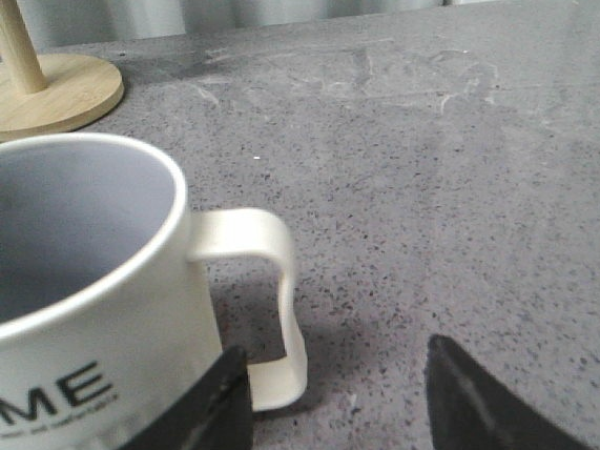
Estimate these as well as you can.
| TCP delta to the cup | left 48mm; up 17mm; back 5mm |
